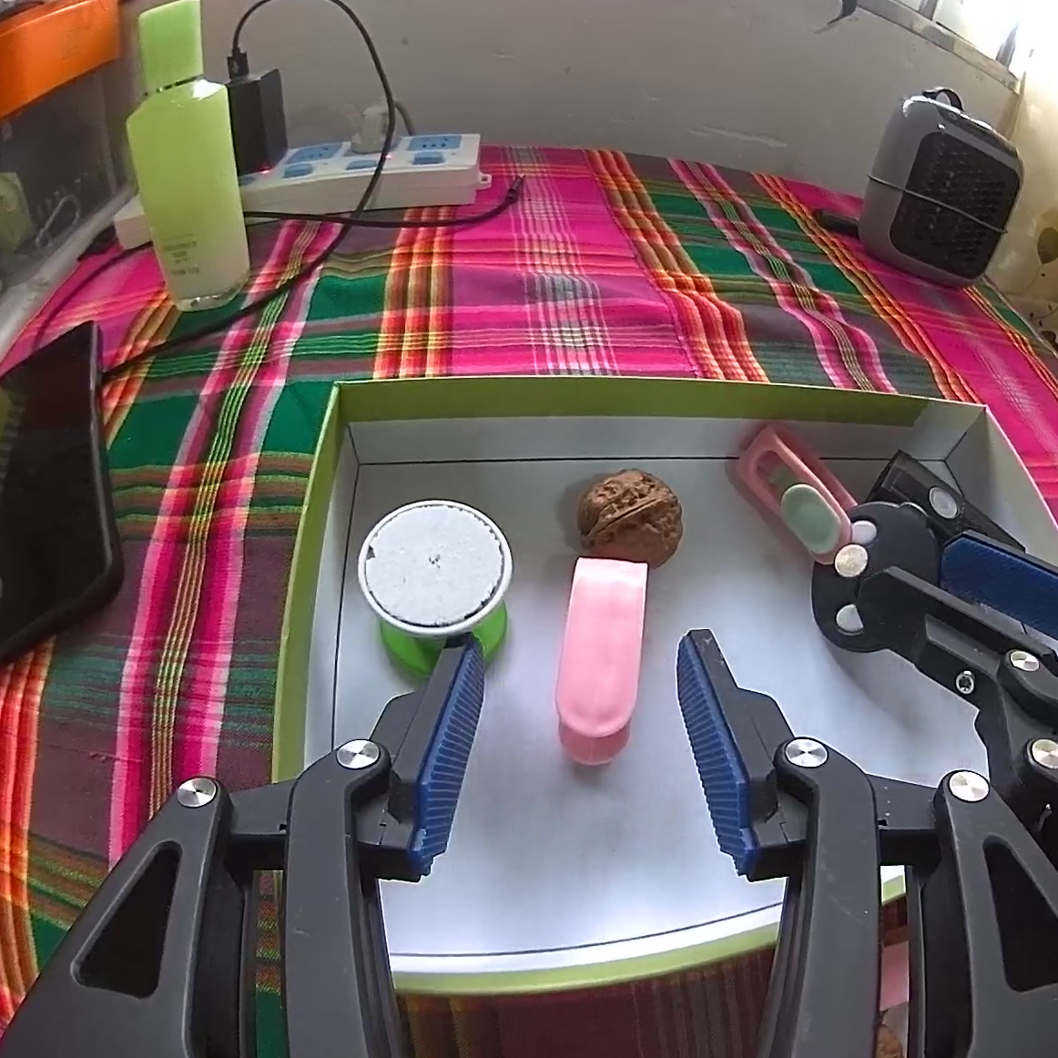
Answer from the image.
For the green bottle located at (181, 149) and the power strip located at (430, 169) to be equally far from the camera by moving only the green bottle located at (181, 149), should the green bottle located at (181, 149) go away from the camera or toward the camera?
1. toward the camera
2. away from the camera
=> 2
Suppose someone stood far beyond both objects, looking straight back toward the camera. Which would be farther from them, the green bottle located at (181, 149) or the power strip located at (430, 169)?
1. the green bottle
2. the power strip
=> 1
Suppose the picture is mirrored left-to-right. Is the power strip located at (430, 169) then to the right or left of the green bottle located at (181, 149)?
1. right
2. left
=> 2
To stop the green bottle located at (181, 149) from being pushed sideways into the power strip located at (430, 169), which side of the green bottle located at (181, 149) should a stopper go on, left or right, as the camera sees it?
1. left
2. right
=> 2
